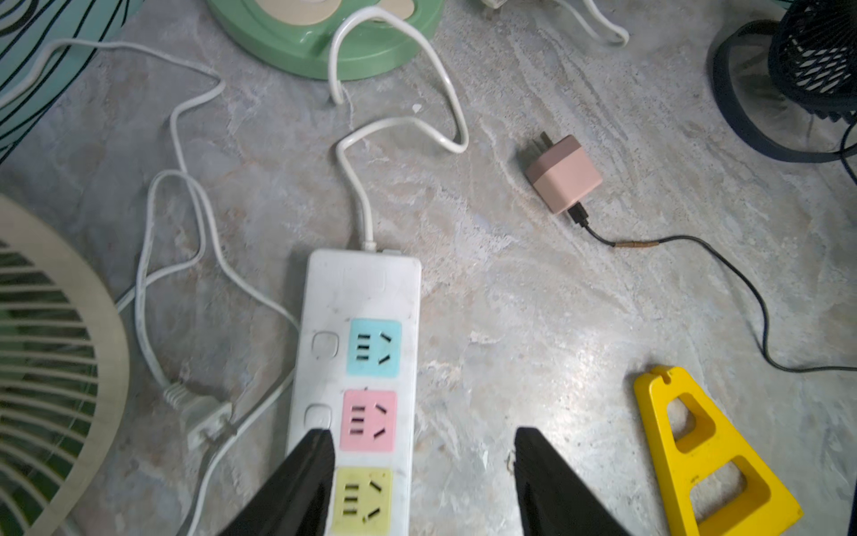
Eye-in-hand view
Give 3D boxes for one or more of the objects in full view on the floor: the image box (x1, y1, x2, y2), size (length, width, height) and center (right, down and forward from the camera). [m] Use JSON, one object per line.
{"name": "white electric plug", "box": [164, 382, 233, 451], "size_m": [0.043, 0.033, 0.018], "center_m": [-0.152, 0.086, 0.195]}
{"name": "pink charger", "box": [525, 135, 602, 214], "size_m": [0.044, 0.043, 0.027], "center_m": [0.109, -0.068, 0.253]}

